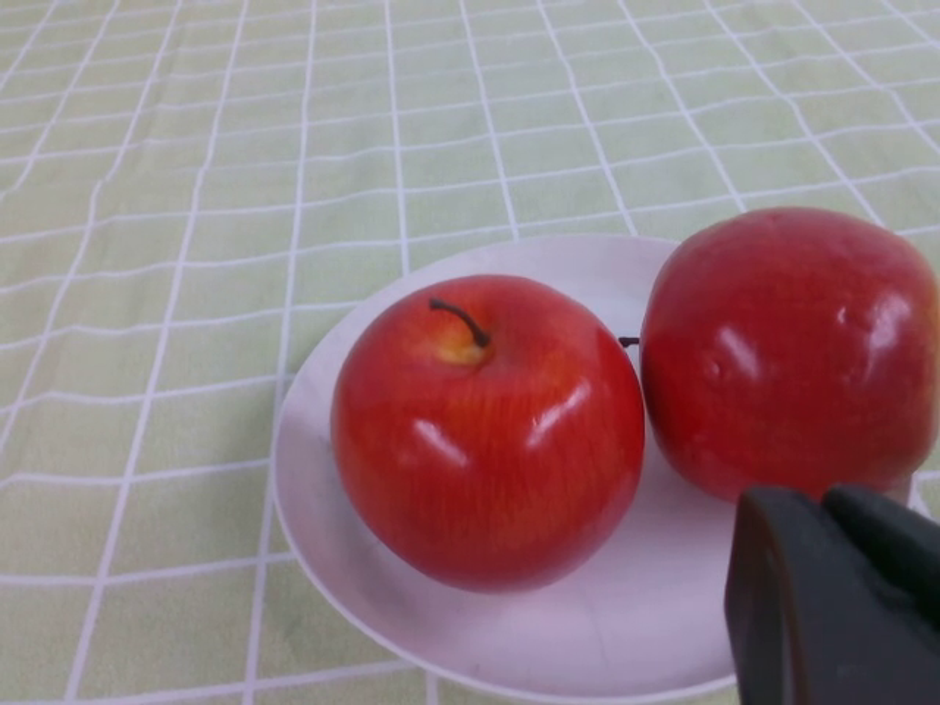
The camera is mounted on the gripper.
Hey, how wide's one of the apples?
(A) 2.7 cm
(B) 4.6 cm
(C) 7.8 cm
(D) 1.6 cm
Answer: (C) 7.8 cm
